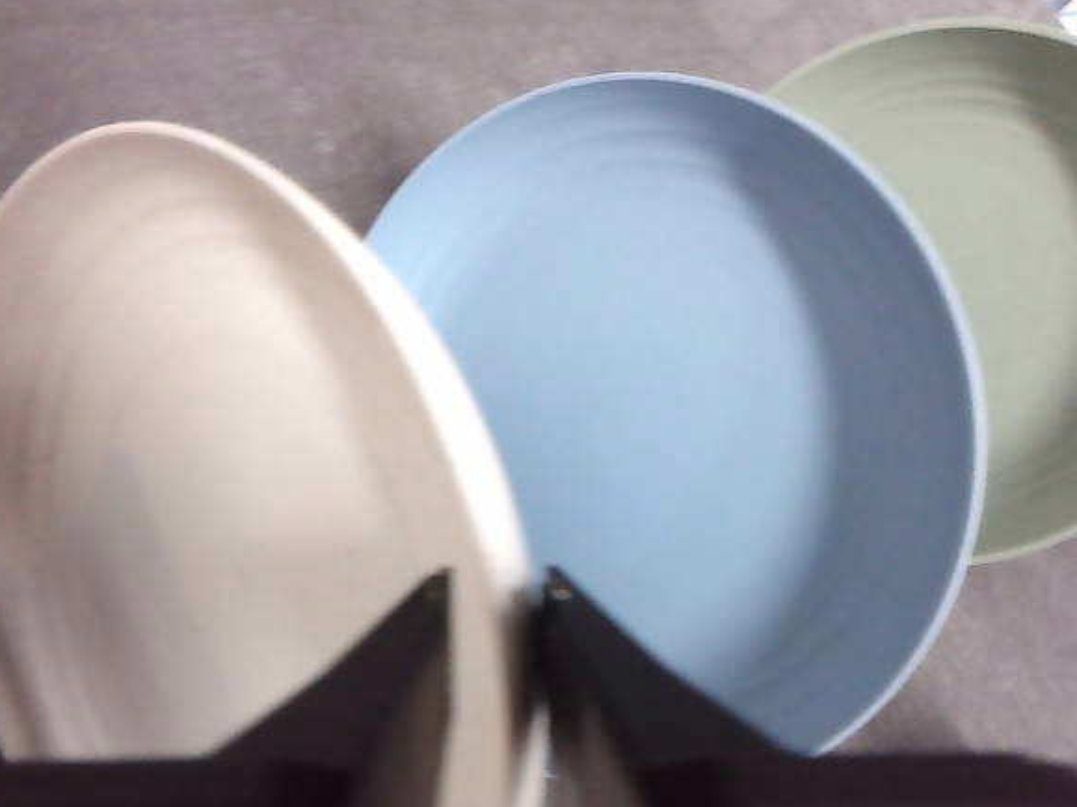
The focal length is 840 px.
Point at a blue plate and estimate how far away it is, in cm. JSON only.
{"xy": [702, 326], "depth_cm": 24.3}
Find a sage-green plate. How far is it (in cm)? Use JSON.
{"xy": [958, 108], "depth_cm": 30.9}
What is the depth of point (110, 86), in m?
0.367
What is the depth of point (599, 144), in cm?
24.7
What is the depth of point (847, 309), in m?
0.213
